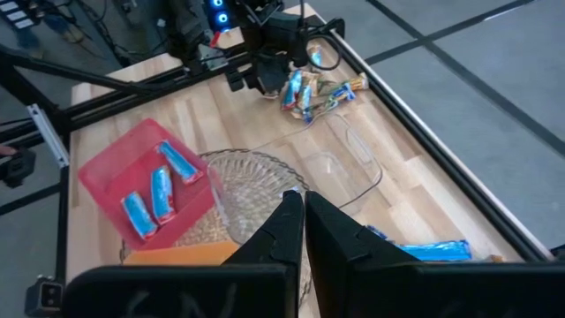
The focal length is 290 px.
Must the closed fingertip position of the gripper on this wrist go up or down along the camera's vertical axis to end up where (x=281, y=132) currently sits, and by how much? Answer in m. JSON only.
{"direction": "up", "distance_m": 0.072}

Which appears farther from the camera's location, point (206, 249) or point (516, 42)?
point (516, 42)

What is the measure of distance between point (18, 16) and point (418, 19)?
2482 mm

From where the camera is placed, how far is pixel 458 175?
523mm

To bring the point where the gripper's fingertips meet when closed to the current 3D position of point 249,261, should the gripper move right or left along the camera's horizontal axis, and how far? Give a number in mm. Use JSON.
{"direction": "left", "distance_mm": 17}

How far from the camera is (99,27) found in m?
1.55

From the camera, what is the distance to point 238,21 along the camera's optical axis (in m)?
0.53

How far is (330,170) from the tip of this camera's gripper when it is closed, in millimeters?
474

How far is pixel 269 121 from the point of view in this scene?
66.6 centimetres

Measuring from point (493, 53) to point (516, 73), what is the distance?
0.699ft

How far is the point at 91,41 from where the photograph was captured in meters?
1.70

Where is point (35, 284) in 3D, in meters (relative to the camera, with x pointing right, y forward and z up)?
(-0.401, 0.467, -0.210)

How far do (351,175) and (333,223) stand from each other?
1.648 ft

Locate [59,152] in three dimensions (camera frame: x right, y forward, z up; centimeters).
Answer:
(-51.5, 66.5, 1.1)

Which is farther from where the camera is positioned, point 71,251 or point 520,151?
point 520,151

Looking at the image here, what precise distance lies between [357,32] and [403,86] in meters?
0.65

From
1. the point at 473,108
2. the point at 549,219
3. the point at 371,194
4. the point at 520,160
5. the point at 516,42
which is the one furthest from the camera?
the point at 516,42

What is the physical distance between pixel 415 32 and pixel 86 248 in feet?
7.66

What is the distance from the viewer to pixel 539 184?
134.8 cm

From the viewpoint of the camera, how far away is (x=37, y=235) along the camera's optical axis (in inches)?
59.78

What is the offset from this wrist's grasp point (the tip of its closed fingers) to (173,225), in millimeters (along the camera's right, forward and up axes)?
(-196, 389, -100)

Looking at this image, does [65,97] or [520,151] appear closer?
[65,97]

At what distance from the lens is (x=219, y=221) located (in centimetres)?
54.0

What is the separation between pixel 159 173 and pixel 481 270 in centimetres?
61.1

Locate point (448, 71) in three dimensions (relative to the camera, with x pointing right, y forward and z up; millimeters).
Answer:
(1082, 1831, 546)

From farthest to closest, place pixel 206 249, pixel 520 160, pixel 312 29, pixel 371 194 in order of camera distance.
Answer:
1. pixel 520 160
2. pixel 312 29
3. pixel 371 194
4. pixel 206 249

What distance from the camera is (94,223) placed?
1.890 ft
